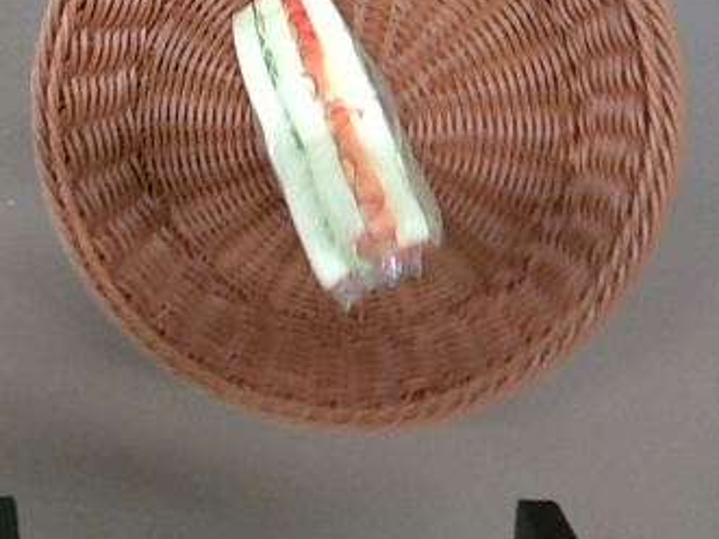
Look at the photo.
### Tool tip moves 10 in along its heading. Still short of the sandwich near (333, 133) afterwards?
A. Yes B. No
B

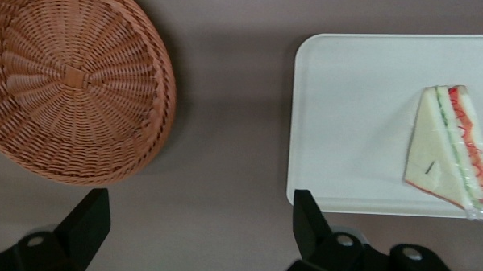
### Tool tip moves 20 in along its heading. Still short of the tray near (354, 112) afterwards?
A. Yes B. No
B

